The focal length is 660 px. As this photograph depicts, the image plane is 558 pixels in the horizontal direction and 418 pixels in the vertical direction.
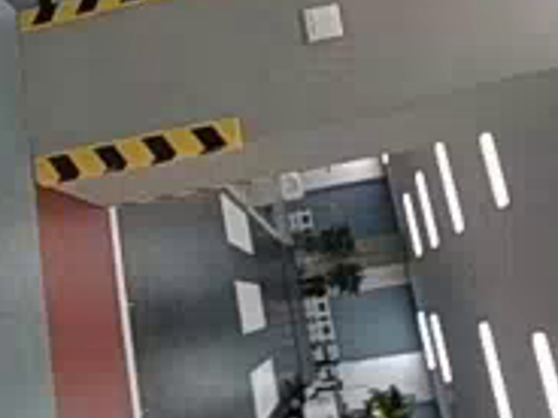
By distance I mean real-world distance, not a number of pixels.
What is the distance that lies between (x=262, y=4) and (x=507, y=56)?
0.860 metres

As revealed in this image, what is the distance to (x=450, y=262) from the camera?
29.149 feet

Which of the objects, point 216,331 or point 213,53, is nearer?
point 213,53

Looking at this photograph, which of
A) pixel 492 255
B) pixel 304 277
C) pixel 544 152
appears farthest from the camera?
pixel 304 277

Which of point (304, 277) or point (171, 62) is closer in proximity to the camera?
point (171, 62)

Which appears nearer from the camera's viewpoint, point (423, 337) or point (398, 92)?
point (398, 92)

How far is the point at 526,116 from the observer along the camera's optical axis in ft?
9.193

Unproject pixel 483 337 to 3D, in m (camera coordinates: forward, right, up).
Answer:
(8.245, 2.332, -1.479)

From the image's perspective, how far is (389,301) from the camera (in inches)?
419.63

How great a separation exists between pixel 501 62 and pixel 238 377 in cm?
447.7

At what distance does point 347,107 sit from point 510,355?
591.4 centimetres

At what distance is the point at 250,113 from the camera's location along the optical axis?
234.5cm

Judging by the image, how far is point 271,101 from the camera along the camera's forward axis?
2.343 m

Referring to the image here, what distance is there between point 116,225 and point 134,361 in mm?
703

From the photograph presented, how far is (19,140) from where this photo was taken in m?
2.346

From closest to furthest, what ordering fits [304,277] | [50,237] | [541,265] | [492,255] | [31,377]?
[31,377], [50,237], [541,265], [492,255], [304,277]

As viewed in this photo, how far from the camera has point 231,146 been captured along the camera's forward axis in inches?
94.05

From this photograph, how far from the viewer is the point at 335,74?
2.335 metres

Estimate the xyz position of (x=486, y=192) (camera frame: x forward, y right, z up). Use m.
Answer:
(6.871, 2.012, 0.184)

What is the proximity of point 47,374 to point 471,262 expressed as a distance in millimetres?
6676

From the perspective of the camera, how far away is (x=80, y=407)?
266.0 centimetres

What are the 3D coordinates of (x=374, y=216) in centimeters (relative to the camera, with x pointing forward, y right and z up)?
(1032.8, 139.3, -9.2)

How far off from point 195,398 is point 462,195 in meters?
4.563
